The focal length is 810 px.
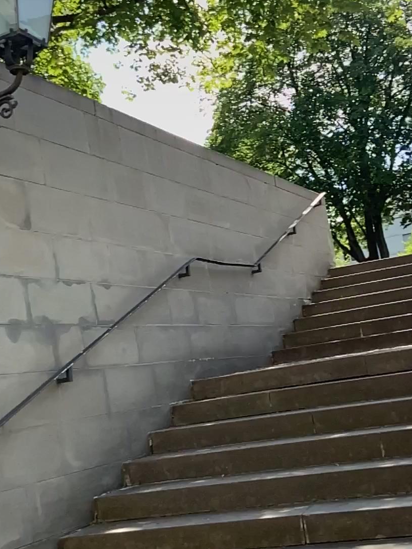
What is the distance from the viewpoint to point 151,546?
408 centimetres

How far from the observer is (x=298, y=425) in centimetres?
494

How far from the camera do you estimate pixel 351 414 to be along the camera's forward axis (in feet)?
16.0

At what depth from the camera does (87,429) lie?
486 centimetres

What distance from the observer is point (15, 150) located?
498 cm

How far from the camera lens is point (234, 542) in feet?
13.0

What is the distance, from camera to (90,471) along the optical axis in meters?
4.78

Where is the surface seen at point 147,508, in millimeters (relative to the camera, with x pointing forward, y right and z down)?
(4441, -324, 1303)

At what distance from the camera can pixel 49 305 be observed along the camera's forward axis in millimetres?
4827

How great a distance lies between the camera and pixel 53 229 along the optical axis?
16.5ft
